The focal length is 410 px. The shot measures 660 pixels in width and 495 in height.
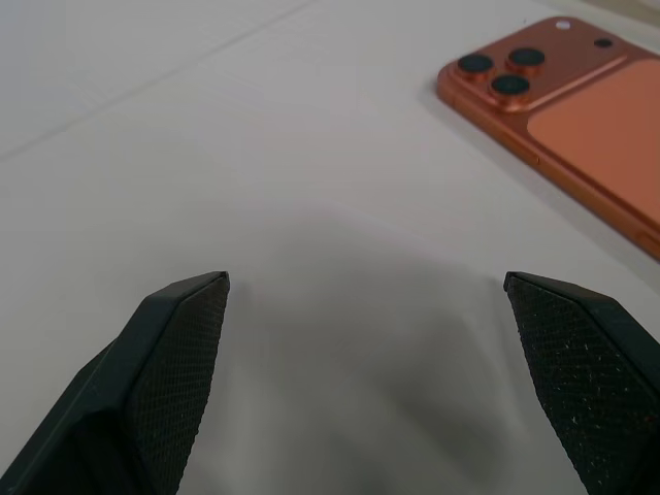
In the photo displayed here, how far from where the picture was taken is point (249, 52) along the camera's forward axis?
19.6 centimetres

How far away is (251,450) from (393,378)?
37 mm

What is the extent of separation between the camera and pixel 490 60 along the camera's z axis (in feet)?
0.515

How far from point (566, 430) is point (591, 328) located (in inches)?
0.81

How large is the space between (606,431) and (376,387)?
0.159ft

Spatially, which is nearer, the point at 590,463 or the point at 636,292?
the point at 590,463

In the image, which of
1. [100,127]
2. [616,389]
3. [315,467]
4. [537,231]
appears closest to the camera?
[616,389]

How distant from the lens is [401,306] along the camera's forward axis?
0.110 metres

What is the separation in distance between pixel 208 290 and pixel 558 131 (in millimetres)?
124

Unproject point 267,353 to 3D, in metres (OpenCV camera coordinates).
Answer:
(-0.016, 0.026, 0.104)

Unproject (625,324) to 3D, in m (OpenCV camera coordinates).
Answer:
(0.049, 0.012, 0.066)

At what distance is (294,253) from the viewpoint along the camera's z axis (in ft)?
0.399

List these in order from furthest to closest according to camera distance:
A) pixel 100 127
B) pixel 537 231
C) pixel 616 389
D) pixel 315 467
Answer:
pixel 100 127 → pixel 537 231 → pixel 315 467 → pixel 616 389

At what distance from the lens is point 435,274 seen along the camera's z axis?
11.4 centimetres

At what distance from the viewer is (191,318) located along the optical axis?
0.252 ft

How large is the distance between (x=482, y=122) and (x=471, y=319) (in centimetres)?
8.2

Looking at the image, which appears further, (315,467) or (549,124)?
(549,124)

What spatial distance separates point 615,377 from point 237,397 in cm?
7.7

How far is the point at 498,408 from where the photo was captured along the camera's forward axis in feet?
0.307

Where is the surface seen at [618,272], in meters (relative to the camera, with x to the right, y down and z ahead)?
(0.080, 0.006, 0.112)

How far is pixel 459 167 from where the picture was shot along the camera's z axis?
140 millimetres

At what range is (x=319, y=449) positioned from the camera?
3.61 inches

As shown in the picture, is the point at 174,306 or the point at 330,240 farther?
the point at 330,240
